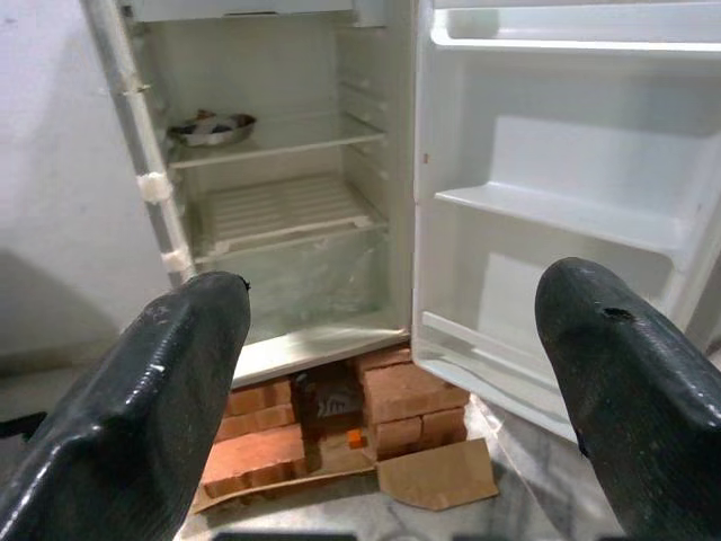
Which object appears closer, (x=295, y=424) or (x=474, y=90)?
(x=474, y=90)

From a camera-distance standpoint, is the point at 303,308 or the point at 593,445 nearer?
the point at 593,445

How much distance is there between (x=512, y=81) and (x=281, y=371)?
0.638 m

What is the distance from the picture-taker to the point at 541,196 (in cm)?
60.4

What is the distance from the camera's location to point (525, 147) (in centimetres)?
60.3

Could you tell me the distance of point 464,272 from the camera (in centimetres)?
73.6

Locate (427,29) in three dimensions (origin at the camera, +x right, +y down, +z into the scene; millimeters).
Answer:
(77, -289, 542)

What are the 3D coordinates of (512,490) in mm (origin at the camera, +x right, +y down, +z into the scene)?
(294, 433, 897)

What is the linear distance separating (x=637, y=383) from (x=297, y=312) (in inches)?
35.25

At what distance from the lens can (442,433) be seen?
0.938 meters

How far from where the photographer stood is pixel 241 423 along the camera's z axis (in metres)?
0.933

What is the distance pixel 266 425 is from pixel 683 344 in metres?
0.973

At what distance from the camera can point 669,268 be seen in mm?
508

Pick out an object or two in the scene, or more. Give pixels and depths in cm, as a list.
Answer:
- metal bowl [211, 126]: 80.0 cm

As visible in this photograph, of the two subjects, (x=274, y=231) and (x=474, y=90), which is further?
(x=274, y=231)

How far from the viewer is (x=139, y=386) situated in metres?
0.059

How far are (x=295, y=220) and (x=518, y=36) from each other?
1.632ft

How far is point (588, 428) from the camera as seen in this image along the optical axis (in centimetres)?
7.9
